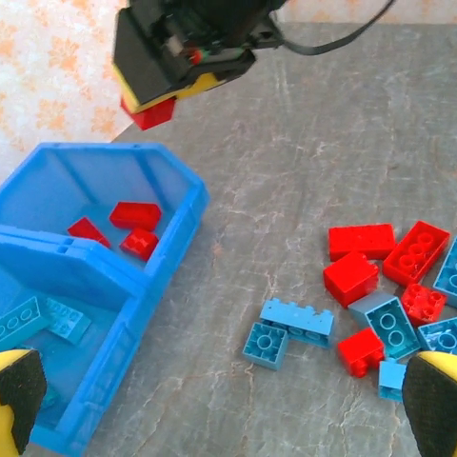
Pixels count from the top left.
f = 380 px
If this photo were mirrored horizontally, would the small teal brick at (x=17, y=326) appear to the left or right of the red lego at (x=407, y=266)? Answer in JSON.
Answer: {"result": "right"}
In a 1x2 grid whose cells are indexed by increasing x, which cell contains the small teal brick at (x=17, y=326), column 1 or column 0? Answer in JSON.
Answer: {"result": "column 0"}
